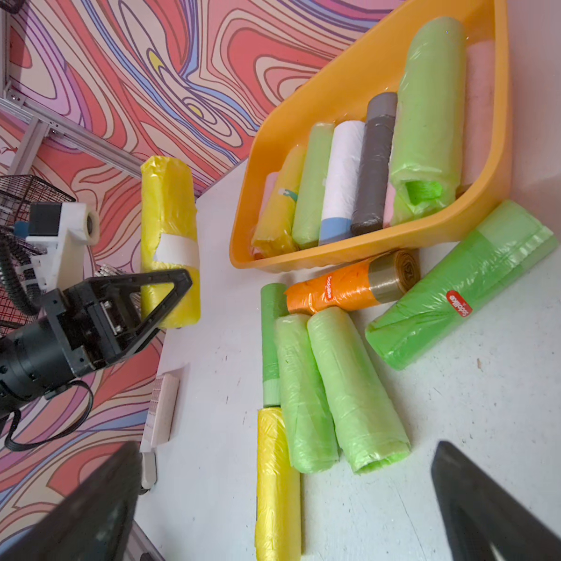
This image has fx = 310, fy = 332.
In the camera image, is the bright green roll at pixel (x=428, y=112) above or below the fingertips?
above

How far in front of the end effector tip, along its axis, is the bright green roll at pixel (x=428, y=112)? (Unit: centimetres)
20.9

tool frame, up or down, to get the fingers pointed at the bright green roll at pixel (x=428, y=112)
up

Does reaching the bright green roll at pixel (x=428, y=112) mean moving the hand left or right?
right

